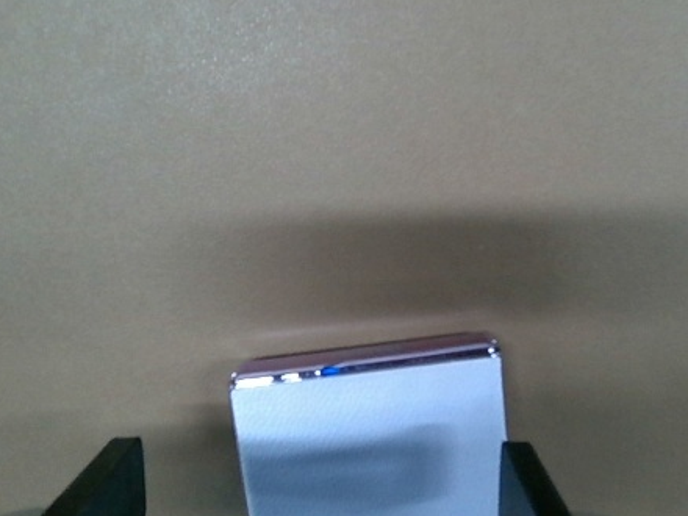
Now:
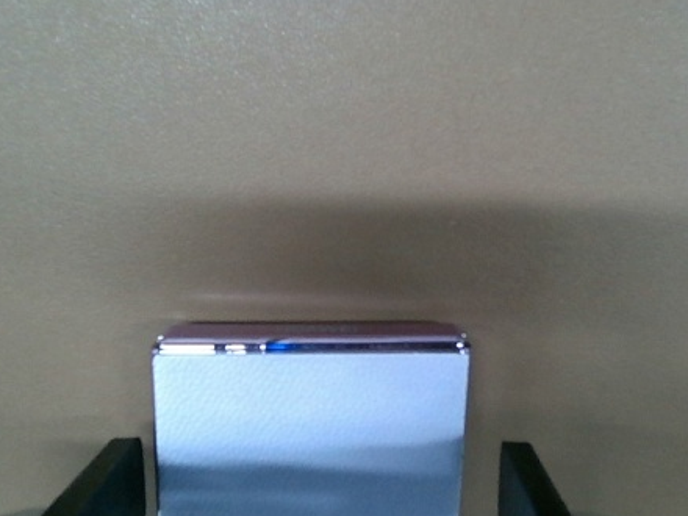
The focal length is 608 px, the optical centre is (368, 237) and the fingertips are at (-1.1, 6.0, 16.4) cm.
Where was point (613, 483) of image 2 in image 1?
[642, 466]
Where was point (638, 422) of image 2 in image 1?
[664, 404]
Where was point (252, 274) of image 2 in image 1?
[301, 301]
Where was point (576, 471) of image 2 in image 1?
[611, 454]
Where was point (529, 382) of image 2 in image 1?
[559, 376]
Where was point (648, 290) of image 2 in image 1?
[661, 282]
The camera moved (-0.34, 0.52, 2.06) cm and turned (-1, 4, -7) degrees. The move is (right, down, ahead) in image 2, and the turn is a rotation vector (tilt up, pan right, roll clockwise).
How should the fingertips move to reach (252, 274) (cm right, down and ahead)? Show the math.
Match in image 1: (301, 301)
Lens distortion: small
Corrected for the turn = (301, 301) rotated by (1, -4, 7) degrees = (251, 280)
Parallax in y = 280 - 274 = 6 px, too small to triangulate
Estimated depth ≈ 15.0 cm
Right of the camera = (x - centre x) * depth / focal length = (252 - 368) * 15.0 / 608 = -2.9 cm
Down from the camera = (y - centre y) * depth / focal length = (274 - 237) * 15.0 / 608 = 0.9 cm
From the fingertips = (right, down, depth) - fingertips = (-2.9, 0.9, 15.0) - (-1.1, 6.0, 16.4) = (-1.8, -5.1, -1.4) cm
Is that point where the fingertips would close? no
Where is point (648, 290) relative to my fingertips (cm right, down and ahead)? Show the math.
Match in image 1: (661, 282)
Lens distortion: small
Corrected for the turn = (661, 282) rotated by (1, -4, 7) degrees = (603, 302)
Parallax in x = 603 - 648 = -45 px
Pixels from centre = 603 - 368 = 235 px
Depth = (focal length * move right - pixels from centre * move ahead) / parallax = (608 * (-0.34) - 235 * 2.06) / (-45) = (-206.72 - 484.1) / (-45) = -690.82 / (-45) = 15.4 cm
Right of the camera = (x - centre x) * depth / focal length = (648 - 368) * 15.4 / 608 = 7.1 cm
Down from the camera = (y - centre y) * depth / focal length = (290 - 237) * 15.4 / 608 = 1.3 cm
From the fingertips = (right, down, depth) - fingertips = (7.1, 1.3, 15.4) - (-1.1, 6.0, 16.4) = (8.2, -4.7, -1.0) cm
Is that point where the fingertips would close? no
